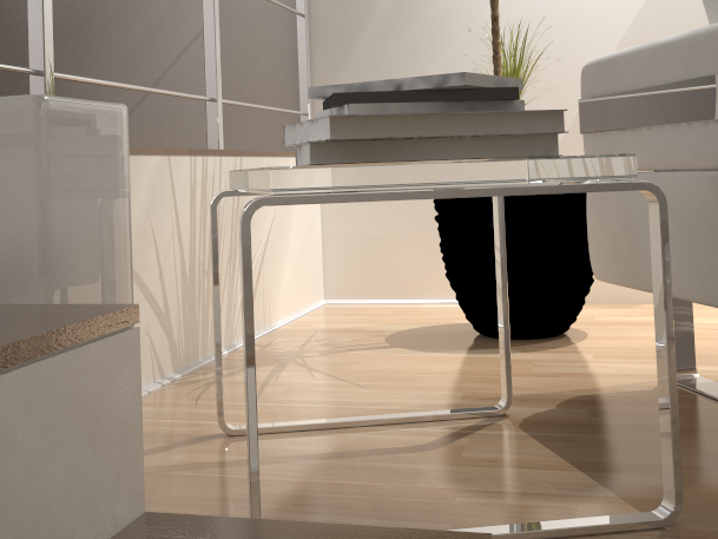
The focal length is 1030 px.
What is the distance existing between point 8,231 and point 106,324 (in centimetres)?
33

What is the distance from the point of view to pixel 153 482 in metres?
1.37

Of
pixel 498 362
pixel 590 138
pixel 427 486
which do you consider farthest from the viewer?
pixel 498 362

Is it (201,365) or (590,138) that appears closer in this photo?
(590,138)

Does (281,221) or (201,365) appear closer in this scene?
(201,365)

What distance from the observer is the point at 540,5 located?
9.49ft

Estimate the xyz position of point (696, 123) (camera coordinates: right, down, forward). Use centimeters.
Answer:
(47, -21, 146)

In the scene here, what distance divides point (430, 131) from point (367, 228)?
6.31ft

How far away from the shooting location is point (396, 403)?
5.85 feet

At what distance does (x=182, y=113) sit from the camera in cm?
318

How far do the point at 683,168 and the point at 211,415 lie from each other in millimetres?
838

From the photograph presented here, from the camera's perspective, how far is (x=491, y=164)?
110cm

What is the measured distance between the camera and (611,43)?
2860 mm

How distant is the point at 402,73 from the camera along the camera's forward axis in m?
3.00

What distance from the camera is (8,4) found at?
3.28 meters

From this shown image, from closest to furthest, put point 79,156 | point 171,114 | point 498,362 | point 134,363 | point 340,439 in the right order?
point 134,363, point 79,156, point 340,439, point 498,362, point 171,114

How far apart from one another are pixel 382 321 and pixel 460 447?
1.23m

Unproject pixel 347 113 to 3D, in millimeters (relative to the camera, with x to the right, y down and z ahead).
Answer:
(-13, -177, 1166)

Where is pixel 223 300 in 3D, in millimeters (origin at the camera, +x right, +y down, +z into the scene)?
(-302, 67, 2313)

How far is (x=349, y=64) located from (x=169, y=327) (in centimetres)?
129

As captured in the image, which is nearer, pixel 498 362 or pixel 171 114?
pixel 498 362

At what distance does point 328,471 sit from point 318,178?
496 mm

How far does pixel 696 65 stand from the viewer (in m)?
1.44
